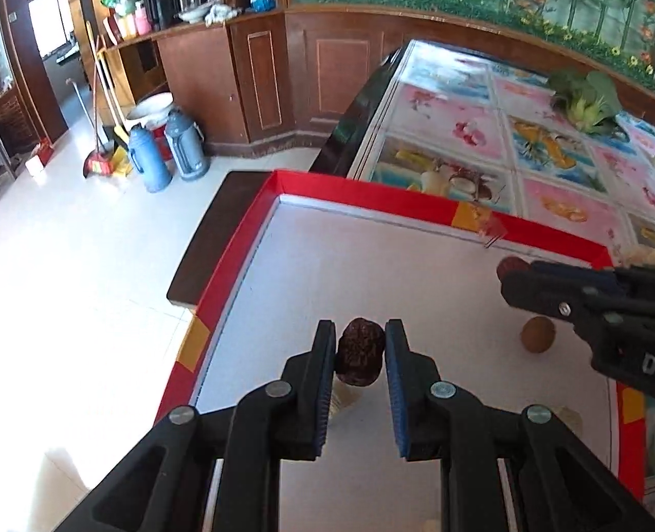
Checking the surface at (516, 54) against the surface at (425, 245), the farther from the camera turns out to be the surface at (516, 54).
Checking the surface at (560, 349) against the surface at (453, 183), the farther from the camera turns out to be the surface at (453, 183).
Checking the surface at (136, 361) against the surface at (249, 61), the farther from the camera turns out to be the surface at (249, 61).
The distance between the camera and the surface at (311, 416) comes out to 7.4 cm.
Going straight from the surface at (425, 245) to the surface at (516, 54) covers 121.6 cm.
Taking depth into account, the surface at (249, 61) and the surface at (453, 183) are 124.0 cm apart.
